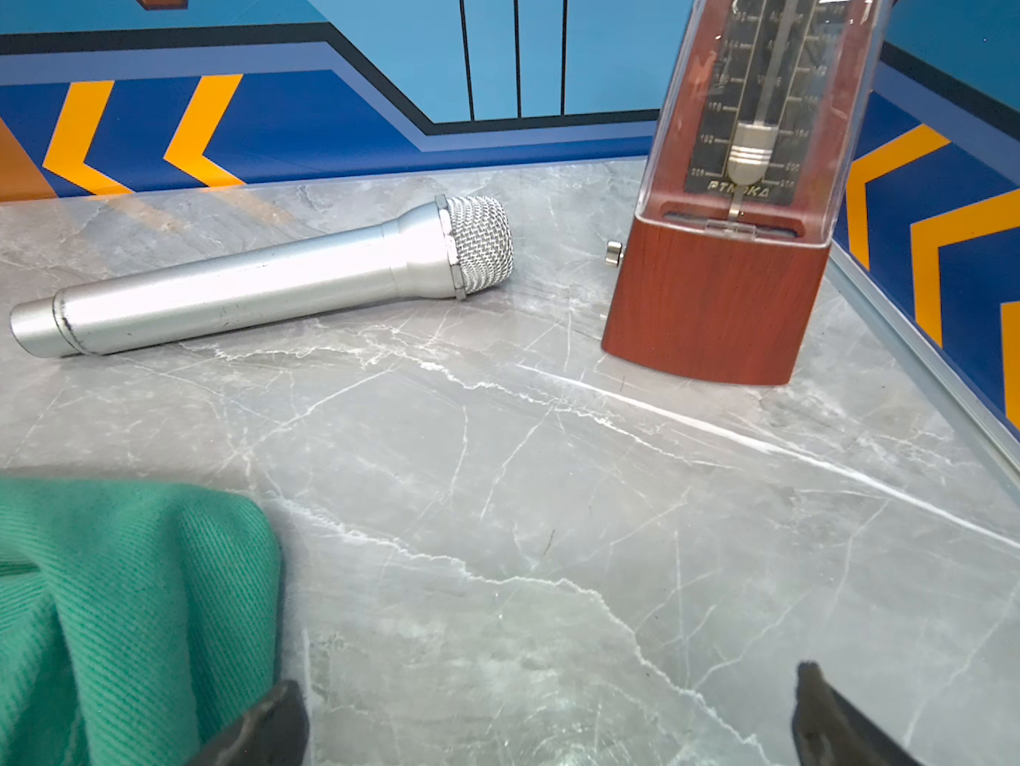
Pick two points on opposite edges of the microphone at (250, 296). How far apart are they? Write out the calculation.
Actual span: about 23.3 cm
Edges: (29, 352), (509, 232)
Span in the image = sqrt((509 - 29)^2 + (352 - 232)^2) = 495 px
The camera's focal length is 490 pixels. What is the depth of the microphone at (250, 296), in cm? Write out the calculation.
Distance = focal length * actual span / span in the image = 490 * 23.3 / 495 = 23.1 cm
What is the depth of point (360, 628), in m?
0.17
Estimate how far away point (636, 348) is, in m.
0.24
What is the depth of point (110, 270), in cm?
29.2
